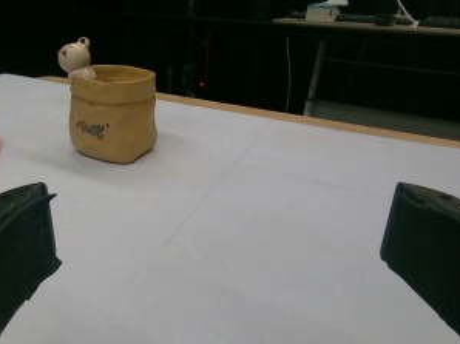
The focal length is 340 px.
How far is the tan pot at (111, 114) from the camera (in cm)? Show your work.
Actual size ~ 8.1 cm
Edges: (69, 106), (155, 92)
Size in the image = sqrt((155 - 69)**2 + (106 - 92)**2) = 87 px
Distance from the camera = focal length * actual size / size in the image = 340 * 8.1 / 87 = 31.7 cm
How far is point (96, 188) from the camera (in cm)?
27.9
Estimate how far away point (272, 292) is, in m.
0.19
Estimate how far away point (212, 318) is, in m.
0.17
